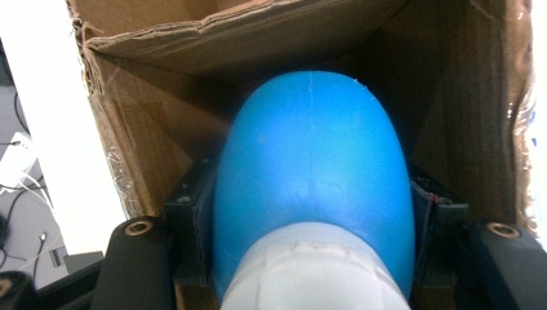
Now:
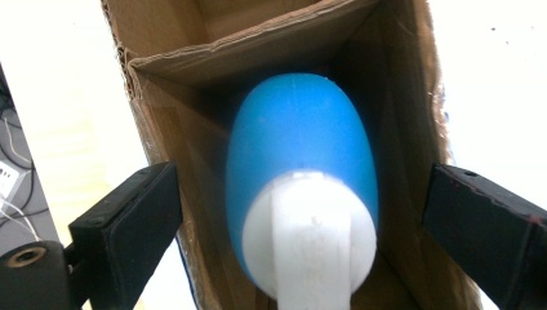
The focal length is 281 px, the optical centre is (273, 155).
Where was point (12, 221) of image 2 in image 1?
[29, 192]
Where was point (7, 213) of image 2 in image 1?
[24, 184]
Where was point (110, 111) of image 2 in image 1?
hidden
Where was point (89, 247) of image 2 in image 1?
on the gripper
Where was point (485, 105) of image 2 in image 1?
hidden
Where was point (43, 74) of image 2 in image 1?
[35, 53]
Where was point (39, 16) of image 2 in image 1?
out of view
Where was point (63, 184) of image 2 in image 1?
[57, 171]
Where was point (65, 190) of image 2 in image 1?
[58, 178]
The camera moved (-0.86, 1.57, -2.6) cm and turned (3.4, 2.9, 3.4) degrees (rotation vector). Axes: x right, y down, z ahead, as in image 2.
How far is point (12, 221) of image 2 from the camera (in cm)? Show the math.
Match in image 1: (29, 192)
Lens distortion: small
Corrected for the turn = (29, 192) rotated by (-3.4, -2.9, -3.4) degrees = (3, 227)
Disparity in x = 3 − 12 = -9 px, too small to triangulate
Depth by eye ≈ 100.3 cm
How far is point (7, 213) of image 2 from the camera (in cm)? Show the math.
Match in image 1: (24, 184)
Lens distortion: small
Corrected for the turn = (24, 184) rotated by (-3.4, -2.9, -3.4) degrees = (-2, 219)
Disparity in x = -2 − 7 = -9 px, too small to triangulate
Depth by eye ≈ 100.1 cm
